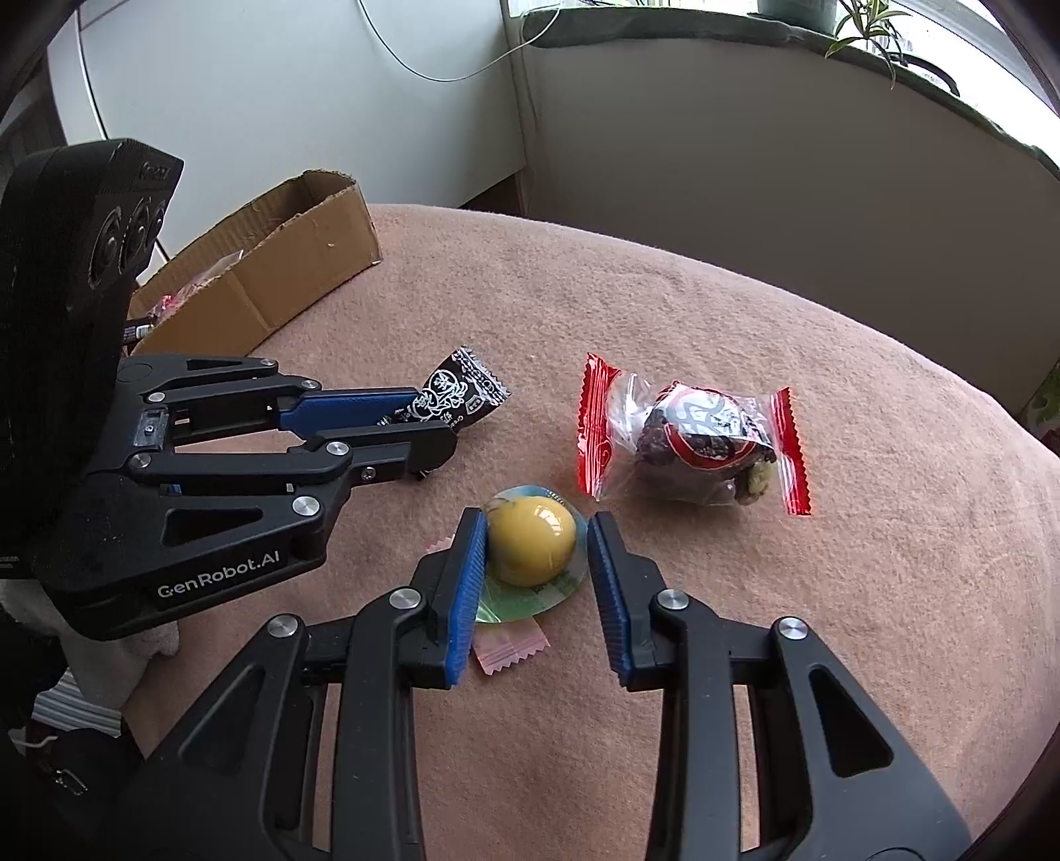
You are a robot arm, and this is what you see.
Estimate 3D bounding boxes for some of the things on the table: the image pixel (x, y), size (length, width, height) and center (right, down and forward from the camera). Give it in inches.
1. red clear snack package: [678, 440], [3.3, 2.0, 1.1], [2.3, 0.2, 5.2] in

